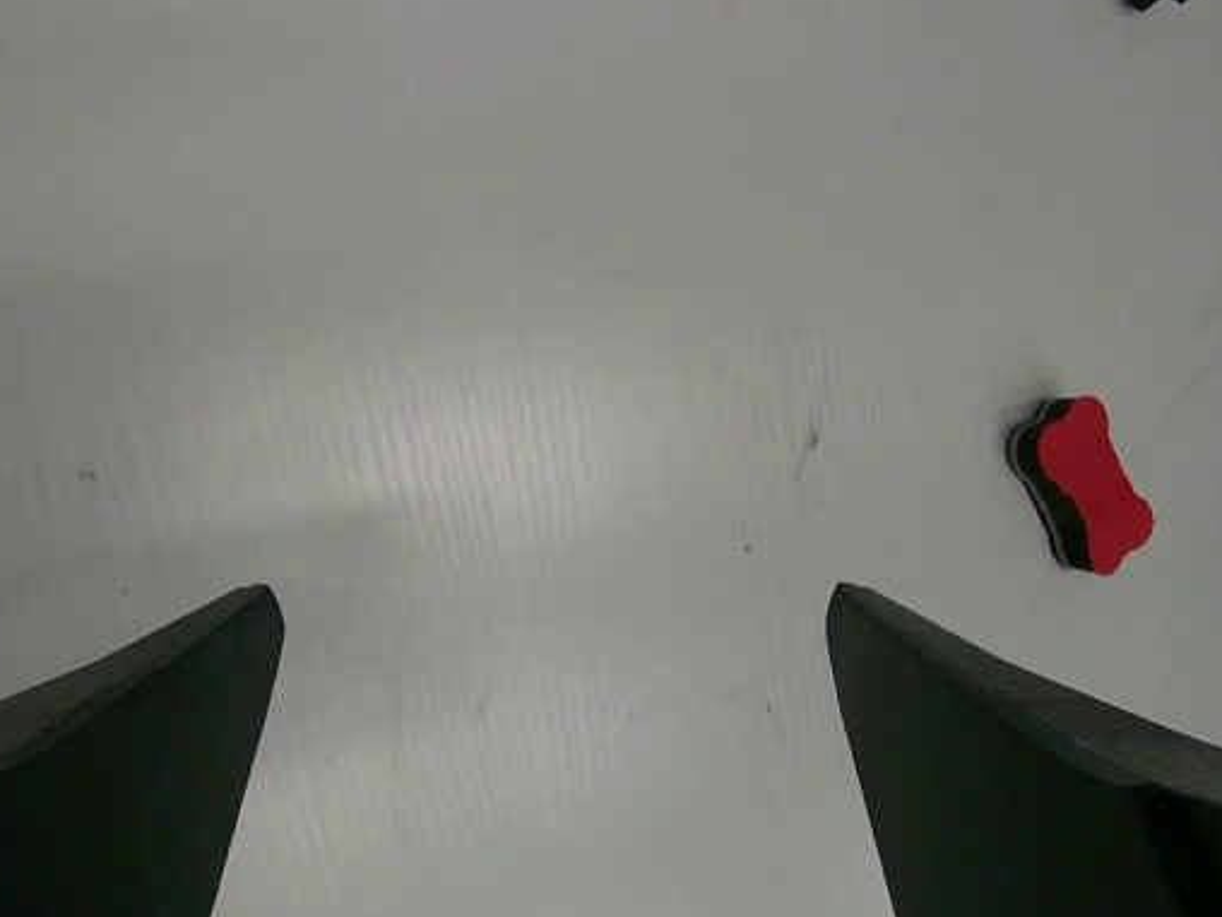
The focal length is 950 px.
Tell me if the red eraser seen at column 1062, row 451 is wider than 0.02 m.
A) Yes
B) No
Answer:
A
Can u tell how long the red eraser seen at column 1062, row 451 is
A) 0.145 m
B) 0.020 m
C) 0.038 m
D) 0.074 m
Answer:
D
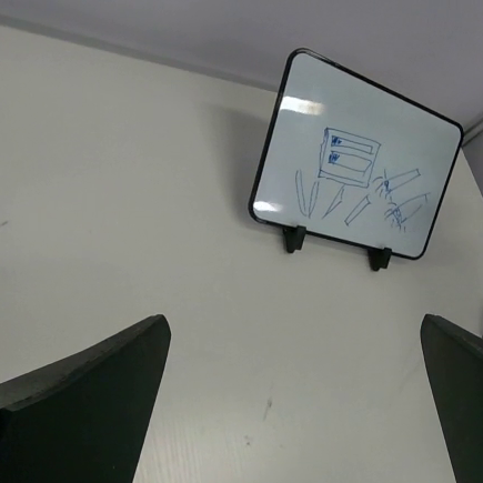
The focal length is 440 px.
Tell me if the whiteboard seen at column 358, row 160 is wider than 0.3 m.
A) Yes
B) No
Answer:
B
